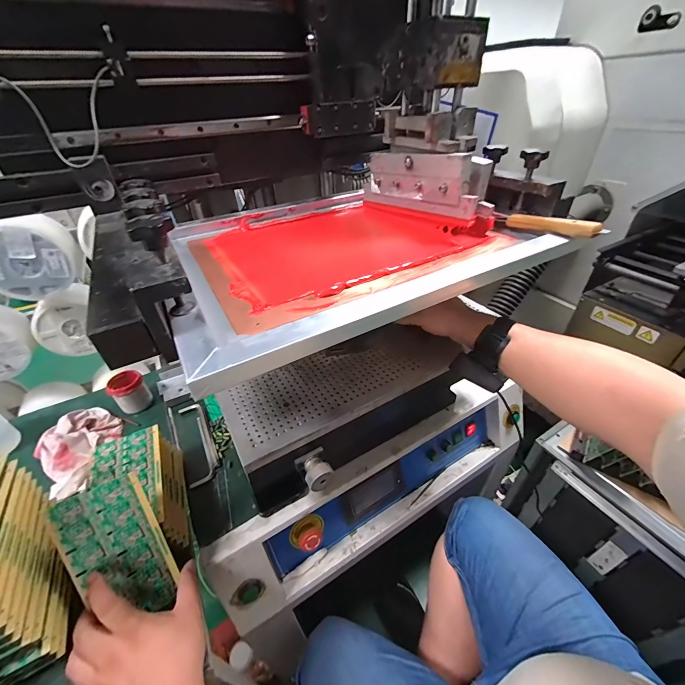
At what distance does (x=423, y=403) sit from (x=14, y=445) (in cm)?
78.9

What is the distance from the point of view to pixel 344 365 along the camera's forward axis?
500 mm

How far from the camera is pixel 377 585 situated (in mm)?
995

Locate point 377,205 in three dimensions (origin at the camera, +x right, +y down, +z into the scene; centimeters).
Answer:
(6.4, -25.0, 58.4)

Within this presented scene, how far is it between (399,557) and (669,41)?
1575 mm

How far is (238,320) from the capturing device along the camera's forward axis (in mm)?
320

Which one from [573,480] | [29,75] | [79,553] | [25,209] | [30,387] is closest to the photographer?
[79,553]

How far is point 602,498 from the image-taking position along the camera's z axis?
689 millimetres

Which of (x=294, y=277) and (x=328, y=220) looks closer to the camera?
(x=294, y=277)

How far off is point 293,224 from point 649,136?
959 mm

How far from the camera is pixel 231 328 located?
309mm

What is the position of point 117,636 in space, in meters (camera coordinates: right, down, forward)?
(-0.242, 0.316, 0.343)

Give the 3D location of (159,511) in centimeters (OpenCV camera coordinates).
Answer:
(-23.9, 22.2, 41.9)

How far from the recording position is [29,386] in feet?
4.018

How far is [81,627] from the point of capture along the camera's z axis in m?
0.354

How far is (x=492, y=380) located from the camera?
429 mm

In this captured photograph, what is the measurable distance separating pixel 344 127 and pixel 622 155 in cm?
80.1

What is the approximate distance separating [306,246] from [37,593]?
0.533 metres

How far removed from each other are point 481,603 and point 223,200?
97.5cm

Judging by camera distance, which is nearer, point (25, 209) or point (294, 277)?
point (294, 277)

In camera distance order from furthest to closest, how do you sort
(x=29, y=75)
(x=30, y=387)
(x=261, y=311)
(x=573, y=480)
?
(x=30, y=387) → (x=573, y=480) → (x=29, y=75) → (x=261, y=311)

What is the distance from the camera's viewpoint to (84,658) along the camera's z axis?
33.6cm

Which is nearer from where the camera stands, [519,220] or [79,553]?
[79,553]
